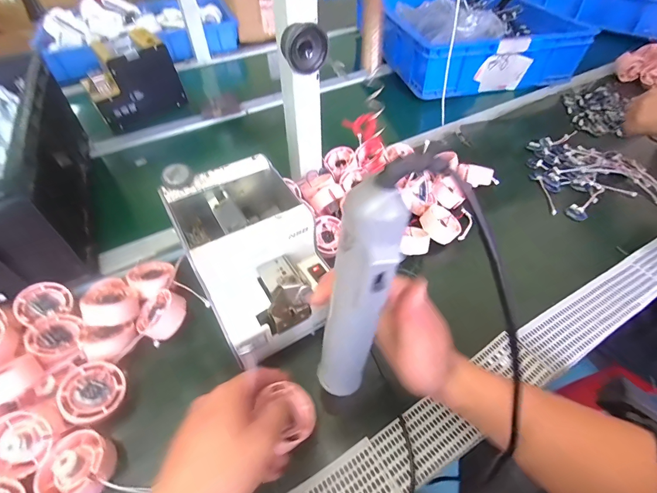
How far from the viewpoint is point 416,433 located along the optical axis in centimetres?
32.2

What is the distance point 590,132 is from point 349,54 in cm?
78.9

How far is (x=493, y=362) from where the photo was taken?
0.369 metres

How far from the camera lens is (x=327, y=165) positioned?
1.841 feet

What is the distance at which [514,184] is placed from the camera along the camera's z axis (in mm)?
582

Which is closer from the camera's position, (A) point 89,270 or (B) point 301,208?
(B) point 301,208

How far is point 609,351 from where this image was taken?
0.640 meters

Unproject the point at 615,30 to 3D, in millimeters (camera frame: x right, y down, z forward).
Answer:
(888, -668, 1027)

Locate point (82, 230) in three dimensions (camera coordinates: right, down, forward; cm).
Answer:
(-36.4, -2.4, 49.9)

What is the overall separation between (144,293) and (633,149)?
2.959ft

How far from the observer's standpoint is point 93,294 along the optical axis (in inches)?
15.34

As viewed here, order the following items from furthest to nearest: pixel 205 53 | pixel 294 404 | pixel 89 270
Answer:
pixel 205 53
pixel 89 270
pixel 294 404

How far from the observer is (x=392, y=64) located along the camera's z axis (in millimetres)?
908

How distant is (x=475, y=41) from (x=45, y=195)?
813 millimetres

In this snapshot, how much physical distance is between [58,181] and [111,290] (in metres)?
0.197

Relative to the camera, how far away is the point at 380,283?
7.03 inches

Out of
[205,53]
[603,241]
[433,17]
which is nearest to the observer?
[603,241]

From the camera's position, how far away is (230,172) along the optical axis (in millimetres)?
376

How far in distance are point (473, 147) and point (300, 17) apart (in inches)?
16.23

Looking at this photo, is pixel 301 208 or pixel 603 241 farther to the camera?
pixel 603 241

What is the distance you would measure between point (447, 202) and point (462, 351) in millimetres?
236

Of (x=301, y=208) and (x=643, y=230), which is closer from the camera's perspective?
(x=301, y=208)

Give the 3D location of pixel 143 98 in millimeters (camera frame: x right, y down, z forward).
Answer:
(-410, -329, 743)
